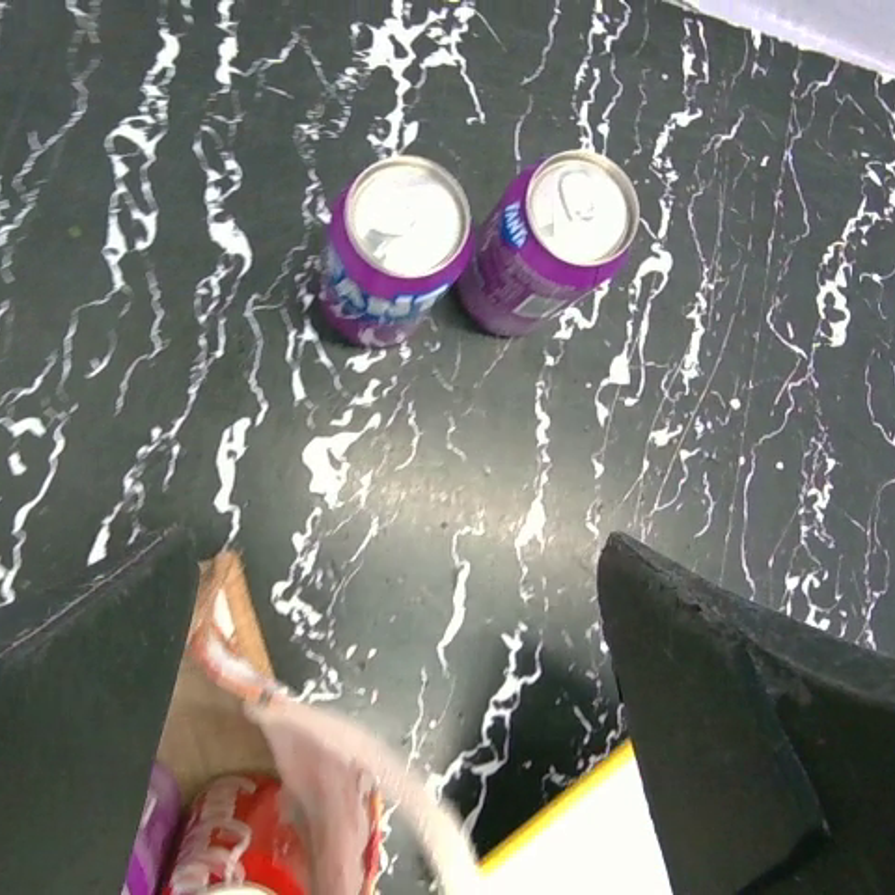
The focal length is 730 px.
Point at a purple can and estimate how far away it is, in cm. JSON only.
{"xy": [554, 241], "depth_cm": 32.4}
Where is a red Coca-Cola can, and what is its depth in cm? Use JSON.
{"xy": [239, 847], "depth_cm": 29.6}
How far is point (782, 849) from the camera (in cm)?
7.5
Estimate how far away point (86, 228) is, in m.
0.40
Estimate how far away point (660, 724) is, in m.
0.11
